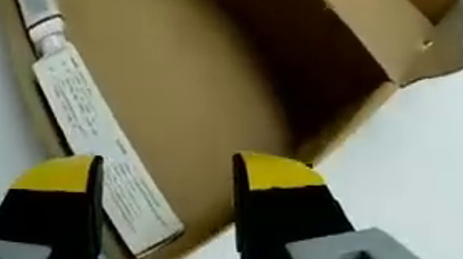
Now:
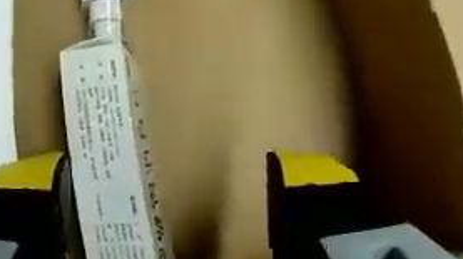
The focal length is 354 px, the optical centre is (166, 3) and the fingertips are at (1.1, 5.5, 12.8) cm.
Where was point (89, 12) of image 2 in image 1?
[41, 48]
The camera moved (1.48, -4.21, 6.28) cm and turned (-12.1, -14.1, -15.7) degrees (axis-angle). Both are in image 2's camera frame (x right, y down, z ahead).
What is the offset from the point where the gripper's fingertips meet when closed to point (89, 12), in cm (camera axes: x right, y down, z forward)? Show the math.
In image 1: (41, 48)
Lens distortion: small
Corrected for the turn = (41, 48) rotated by (12.1, 14.1, 15.7) degrees = (135, -49)
Shift in y = -49 - 12 = -61 px
Pixels from centre = -49 - 3 = -52 px
Depth = (focal length * move down - pixels from centre * move ahead) / shift = (354 * (-4.21) - (-52) * 6.28) / (-61) = (-1490.34 - (-326.56)) / (-61) = -1163.78 / (-61) = 19.1 cm
Right of the camera = (x - centre x) * depth / focal length = (89 - 166) * 19.1 / 354 = -4.2 cm
Down from the camera = (y - centre y) * depth / focal length = (12 - 3) * 19.1 / 354 = 0.5 cm
From the fingertips = (right, down, depth) - fingertips = (-4.2, 0.5, 19.1) - (1.1, 5.5, 12.8) = (-5.3, -5.0, 6.3) cm
Between the fingers? no
